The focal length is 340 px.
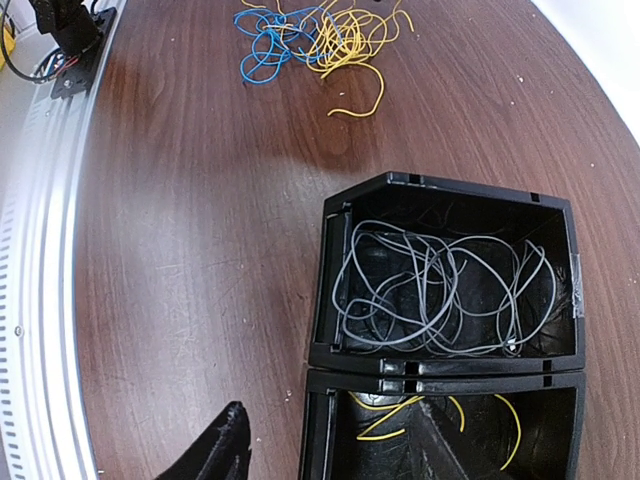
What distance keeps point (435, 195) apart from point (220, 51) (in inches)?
12.17

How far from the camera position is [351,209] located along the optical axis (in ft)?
0.759

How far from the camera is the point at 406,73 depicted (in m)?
0.339

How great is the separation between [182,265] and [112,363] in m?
0.106

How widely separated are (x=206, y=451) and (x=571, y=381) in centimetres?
20.7

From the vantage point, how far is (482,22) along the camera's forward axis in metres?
0.388

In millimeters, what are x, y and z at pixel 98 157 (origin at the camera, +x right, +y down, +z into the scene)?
(-241, -85, 298)

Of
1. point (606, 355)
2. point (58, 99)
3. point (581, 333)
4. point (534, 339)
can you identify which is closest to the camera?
point (581, 333)

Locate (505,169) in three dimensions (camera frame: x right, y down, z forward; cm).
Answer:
(17.9, -6.8, 30.0)

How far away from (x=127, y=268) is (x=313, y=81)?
10.16 inches

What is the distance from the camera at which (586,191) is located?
0.970 feet

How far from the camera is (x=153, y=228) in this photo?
0.272m

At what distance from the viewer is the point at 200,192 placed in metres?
0.285

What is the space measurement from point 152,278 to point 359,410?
19.5cm

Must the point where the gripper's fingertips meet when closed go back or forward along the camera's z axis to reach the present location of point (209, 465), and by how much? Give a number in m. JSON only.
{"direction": "back", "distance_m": 0.031}

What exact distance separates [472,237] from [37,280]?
40.8 cm

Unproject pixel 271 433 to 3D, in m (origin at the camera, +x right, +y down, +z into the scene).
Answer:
(-0.039, 0.144, 0.220)

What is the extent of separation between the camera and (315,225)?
0.904 ft

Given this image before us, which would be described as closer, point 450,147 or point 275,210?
point 275,210

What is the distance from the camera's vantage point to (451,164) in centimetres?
29.9

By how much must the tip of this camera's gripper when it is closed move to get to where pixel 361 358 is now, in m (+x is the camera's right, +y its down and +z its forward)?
(0.018, 0.011, 0.085)

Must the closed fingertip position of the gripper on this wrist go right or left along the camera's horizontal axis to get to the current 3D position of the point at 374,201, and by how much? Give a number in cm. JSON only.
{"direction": "right", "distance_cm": 3.2}

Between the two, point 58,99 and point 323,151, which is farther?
point 58,99

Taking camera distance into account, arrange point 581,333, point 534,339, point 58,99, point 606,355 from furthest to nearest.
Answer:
point 58,99
point 606,355
point 534,339
point 581,333

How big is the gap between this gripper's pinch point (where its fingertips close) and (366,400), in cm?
15.4

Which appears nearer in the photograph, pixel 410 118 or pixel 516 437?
pixel 516 437

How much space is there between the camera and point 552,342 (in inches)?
7.37
